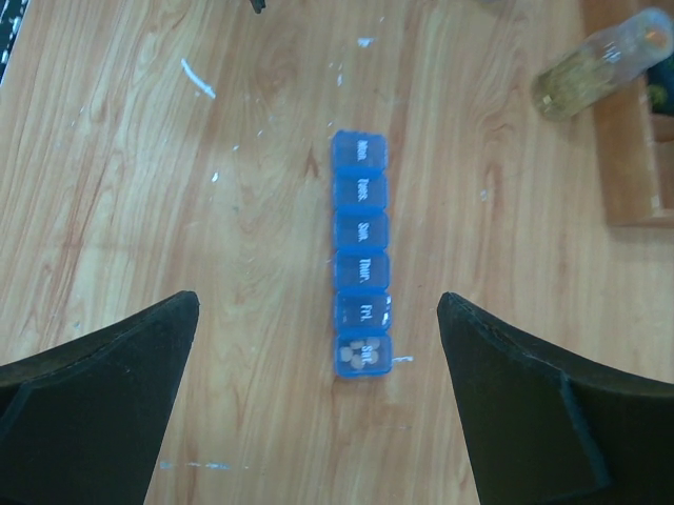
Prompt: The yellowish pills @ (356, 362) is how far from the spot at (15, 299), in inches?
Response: 8.3 in or so.

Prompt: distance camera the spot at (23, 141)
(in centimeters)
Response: Looks like 25.1 cm.

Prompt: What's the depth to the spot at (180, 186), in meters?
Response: Its depth is about 0.275 m.

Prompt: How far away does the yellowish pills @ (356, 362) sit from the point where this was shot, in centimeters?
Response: Maybe 27.4 cm.

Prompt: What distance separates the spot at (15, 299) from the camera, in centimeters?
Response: Estimated at 24.0 cm.

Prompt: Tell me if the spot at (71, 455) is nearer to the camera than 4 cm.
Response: no

